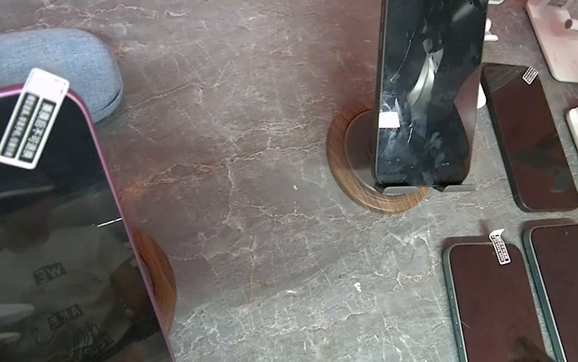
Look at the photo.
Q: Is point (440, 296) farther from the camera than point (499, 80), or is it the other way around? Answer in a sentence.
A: It would be point (499, 80).
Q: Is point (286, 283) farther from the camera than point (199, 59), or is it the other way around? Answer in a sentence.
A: It would be point (199, 59).
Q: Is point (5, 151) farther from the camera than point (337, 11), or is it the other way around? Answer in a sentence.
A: It would be point (337, 11).
